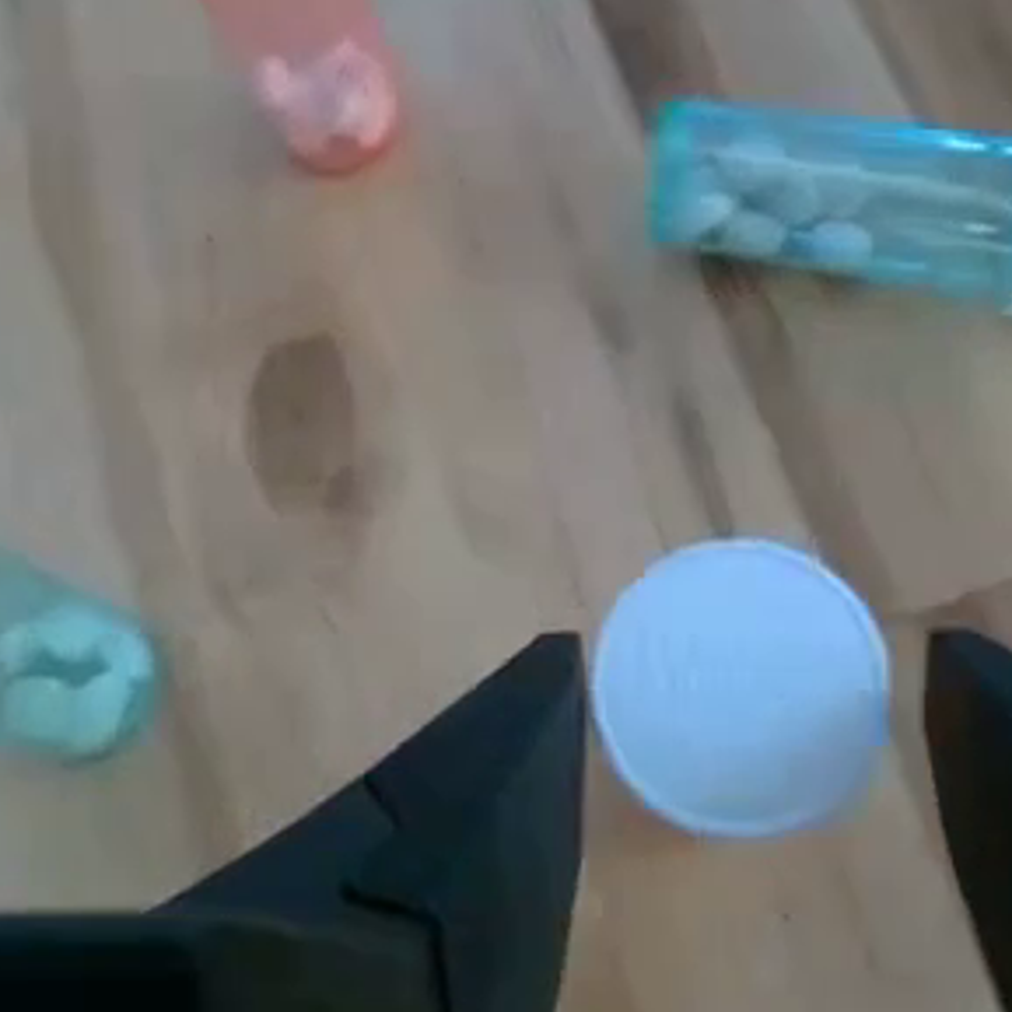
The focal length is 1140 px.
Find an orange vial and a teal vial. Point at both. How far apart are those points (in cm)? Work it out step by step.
Orange vial: at (281, 8), depth ~ 15.6 cm
Teal vial: at (873, 190), depth ~ 16.9 cm
Gap in the image plane ~ 8.7 cm
Depth gap = 16.9 - 15.6 = 1.3 cm
Total distance = sqrt(gap in the image plane**2 + depth gap**2) = sqrt(8.7**2 + 1.3**2) = 8.8 cm
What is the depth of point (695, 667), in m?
0.098
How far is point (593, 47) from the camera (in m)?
0.195
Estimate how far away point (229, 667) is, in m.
0.161
